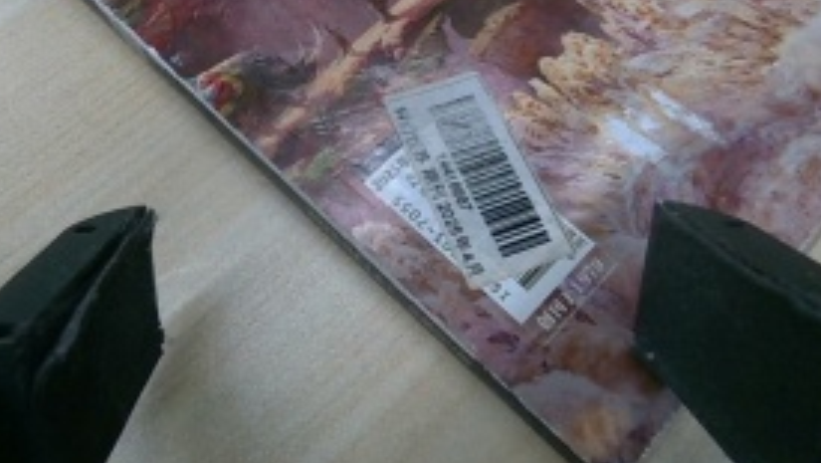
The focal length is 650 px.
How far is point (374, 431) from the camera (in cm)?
10.2
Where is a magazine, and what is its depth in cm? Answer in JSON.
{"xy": [514, 34], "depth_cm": 12.9}
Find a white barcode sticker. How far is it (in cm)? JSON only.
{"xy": [479, 186], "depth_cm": 11.5}
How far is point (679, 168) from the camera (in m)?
0.116
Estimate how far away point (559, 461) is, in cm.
9.9
